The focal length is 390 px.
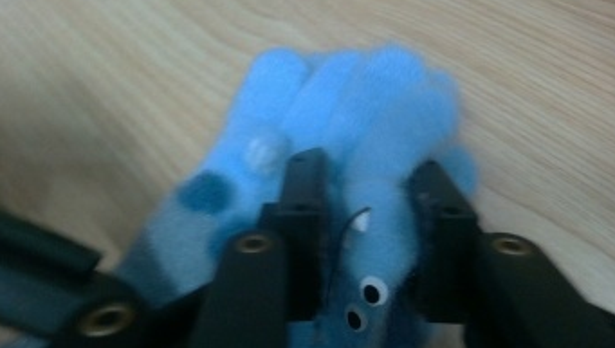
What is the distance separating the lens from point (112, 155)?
0.136 m

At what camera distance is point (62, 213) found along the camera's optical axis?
12.9 cm

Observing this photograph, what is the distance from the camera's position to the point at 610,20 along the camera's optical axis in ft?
0.428

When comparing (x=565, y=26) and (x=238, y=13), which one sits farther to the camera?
(x=238, y=13)

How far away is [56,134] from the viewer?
14.4 cm

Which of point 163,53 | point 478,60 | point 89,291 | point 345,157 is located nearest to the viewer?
point 89,291

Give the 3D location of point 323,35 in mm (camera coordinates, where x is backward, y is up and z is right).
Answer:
(-146, 52, 6)

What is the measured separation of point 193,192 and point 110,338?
0.042 metres

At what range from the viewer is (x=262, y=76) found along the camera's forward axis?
0.342 ft

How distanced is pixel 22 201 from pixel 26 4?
10.4cm

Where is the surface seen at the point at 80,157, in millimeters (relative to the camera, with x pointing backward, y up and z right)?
(-138, 6, -79)

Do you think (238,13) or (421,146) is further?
(238,13)

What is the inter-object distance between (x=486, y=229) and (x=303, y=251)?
0.062 m

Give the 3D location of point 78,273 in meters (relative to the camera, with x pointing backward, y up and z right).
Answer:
(-0.068, -0.017, -0.039)

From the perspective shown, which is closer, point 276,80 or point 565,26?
point 276,80

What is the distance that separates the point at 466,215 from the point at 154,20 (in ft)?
0.494

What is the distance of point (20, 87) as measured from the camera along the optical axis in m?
0.157

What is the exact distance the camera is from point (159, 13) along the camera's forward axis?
0.165 metres

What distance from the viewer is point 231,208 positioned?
0.301ft

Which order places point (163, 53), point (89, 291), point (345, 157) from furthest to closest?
point (163, 53)
point (345, 157)
point (89, 291)

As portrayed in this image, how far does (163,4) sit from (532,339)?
0.577ft

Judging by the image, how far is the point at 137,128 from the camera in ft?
0.458
